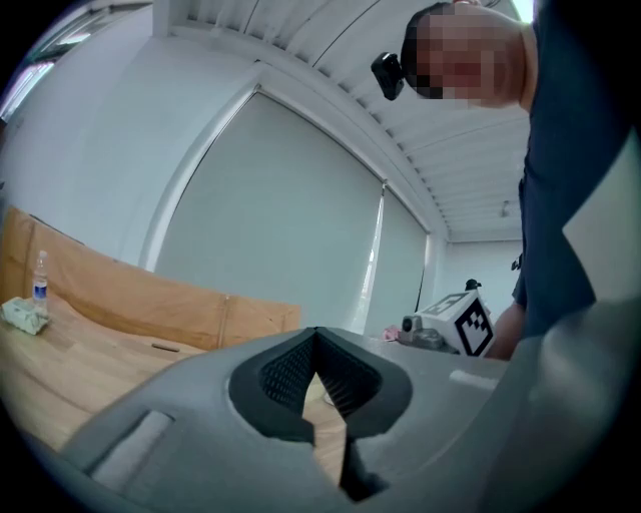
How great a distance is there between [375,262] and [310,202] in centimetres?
99.0

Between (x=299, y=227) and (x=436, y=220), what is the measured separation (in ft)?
9.283

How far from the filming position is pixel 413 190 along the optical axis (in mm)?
1974

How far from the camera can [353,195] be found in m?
1.494

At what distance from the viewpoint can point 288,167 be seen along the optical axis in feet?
3.530

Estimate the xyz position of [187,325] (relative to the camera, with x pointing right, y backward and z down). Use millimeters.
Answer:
(-595, -515, 314)

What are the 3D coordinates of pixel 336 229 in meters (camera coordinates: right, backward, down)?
(0.145, -1.348, -0.233)

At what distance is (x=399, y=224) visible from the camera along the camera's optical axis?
6.698 ft

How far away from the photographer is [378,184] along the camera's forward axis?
1784 mm

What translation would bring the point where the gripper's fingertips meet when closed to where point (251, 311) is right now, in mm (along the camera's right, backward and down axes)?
(-353, -592, 228)

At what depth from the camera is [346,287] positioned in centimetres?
141.5

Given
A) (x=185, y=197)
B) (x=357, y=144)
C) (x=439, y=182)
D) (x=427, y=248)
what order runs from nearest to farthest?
(x=185, y=197) < (x=357, y=144) < (x=439, y=182) < (x=427, y=248)

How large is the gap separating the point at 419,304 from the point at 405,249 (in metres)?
1.258

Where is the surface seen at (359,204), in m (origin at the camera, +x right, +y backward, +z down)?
(0.418, -1.542, -0.544)

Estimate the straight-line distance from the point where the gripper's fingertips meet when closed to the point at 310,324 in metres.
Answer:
1.196

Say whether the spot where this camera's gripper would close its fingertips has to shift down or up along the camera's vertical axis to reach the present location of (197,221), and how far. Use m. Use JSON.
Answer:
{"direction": "up", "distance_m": 0.249}

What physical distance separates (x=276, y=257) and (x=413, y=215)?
247.8 centimetres

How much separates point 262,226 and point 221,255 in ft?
1.058

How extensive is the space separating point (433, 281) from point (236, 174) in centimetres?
335.2

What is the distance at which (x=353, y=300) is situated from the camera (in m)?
1.472

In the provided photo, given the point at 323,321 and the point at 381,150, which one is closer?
the point at 323,321

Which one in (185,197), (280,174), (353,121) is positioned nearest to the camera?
(185,197)

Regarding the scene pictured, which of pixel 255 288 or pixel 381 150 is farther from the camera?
pixel 381 150

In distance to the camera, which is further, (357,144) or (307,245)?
(357,144)

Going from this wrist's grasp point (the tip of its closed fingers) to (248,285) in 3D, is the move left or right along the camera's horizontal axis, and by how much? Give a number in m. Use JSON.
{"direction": "left", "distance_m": 0.463}

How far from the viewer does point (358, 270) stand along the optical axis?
1.513 m

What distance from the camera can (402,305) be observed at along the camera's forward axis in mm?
2103
